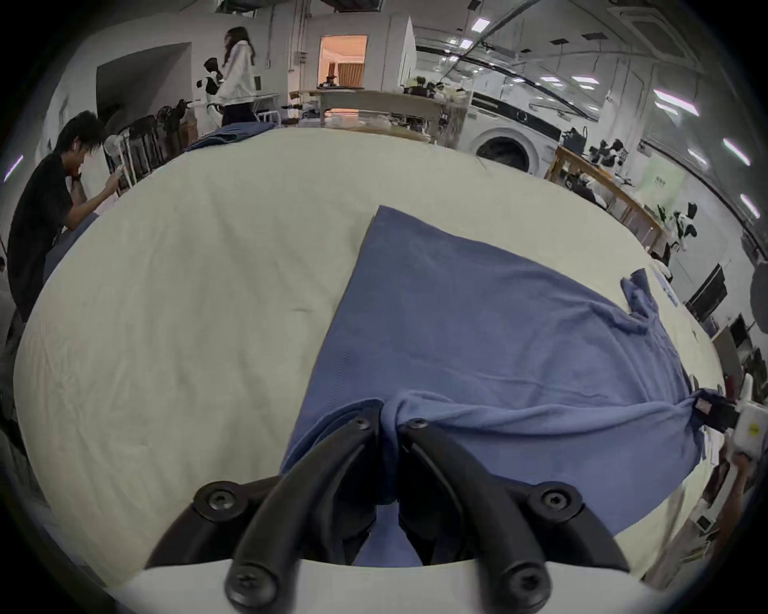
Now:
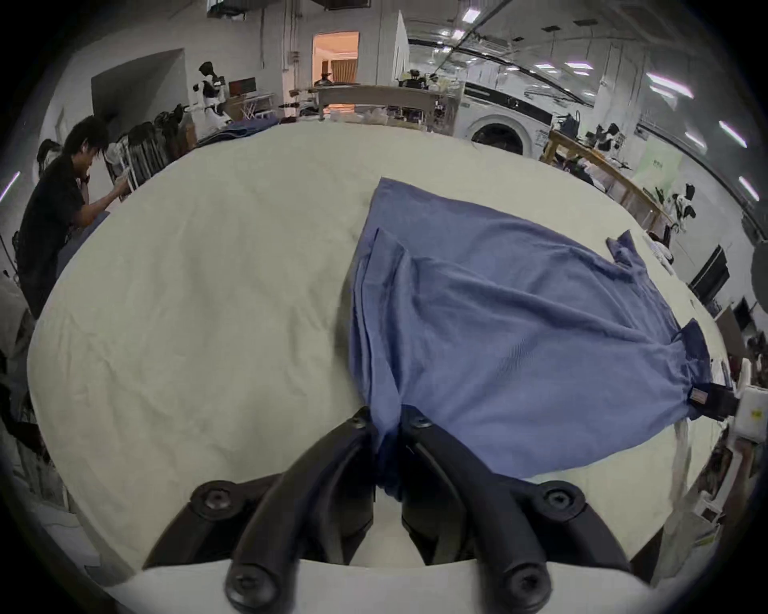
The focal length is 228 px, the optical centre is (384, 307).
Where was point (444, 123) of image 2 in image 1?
[448, 133]
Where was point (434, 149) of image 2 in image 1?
[439, 167]
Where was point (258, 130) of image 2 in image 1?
[250, 135]
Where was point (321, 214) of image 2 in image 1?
[299, 261]
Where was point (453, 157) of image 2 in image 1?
[459, 177]
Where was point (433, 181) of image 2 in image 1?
[438, 212]
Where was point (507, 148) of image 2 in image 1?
[512, 163]
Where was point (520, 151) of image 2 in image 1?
[526, 167]
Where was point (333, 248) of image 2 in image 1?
[309, 316]
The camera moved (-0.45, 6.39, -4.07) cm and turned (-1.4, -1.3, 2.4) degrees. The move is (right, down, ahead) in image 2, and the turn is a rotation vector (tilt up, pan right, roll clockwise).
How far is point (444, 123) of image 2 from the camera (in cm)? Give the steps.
Same point in image 1: (448, 133)
Lens distortion: too large to triangulate
Estimated depth ~ 110.5 cm
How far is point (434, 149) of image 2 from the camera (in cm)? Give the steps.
Same point in image 1: (439, 167)
Lens distortion: too large to triangulate
Estimated depth ~ 48.8 cm
